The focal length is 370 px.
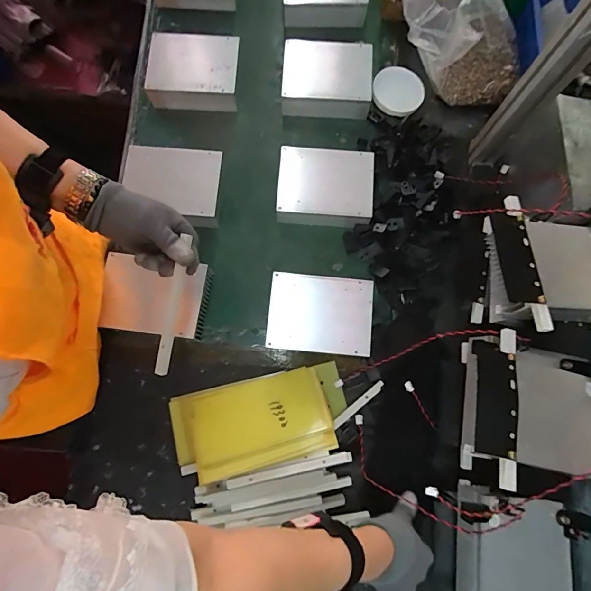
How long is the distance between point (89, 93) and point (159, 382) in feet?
3.63

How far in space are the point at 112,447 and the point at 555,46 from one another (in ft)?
2.74

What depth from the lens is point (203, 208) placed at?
614mm

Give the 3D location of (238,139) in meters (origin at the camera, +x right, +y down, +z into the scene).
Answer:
(-0.111, -0.306, 0.718)

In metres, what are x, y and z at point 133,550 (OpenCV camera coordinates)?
(-0.110, 0.173, 0.248)

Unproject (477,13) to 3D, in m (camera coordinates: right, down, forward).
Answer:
(0.341, -0.528, 0.687)

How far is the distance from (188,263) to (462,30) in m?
0.58

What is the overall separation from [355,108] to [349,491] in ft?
2.19

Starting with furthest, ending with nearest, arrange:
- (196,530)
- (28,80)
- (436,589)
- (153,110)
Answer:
(28,80)
(153,110)
(436,589)
(196,530)

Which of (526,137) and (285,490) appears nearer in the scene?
(285,490)

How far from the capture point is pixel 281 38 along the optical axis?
2.572 ft

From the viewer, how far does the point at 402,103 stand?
0.70 meters

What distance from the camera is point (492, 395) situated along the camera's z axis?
42.7 centimetres

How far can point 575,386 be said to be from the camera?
0.46m

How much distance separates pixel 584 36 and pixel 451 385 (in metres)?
0.47

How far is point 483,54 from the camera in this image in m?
0.72

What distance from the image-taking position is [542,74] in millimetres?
487

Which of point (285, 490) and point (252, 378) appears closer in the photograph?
point (285, 490)

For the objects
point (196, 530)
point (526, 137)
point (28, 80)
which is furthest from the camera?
point (28, 80)

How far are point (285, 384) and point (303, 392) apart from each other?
31 mm

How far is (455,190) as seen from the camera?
0.66m

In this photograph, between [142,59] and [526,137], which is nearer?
[526,137]

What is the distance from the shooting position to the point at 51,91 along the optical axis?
1.19 m
